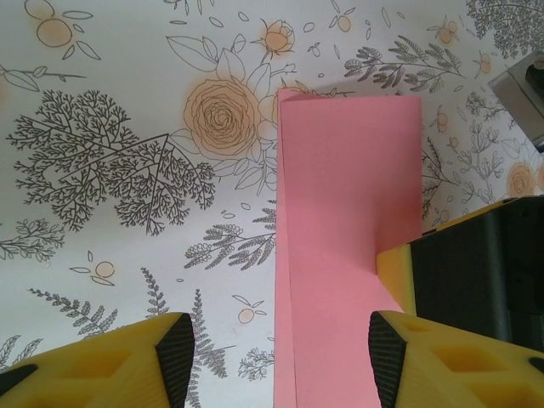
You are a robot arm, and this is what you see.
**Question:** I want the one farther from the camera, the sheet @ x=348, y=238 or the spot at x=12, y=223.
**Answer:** the sheet @ x=348, y=238

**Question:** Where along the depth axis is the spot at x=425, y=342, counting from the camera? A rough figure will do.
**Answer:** 7 centimetres

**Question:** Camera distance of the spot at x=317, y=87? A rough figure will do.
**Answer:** 19 centimetres

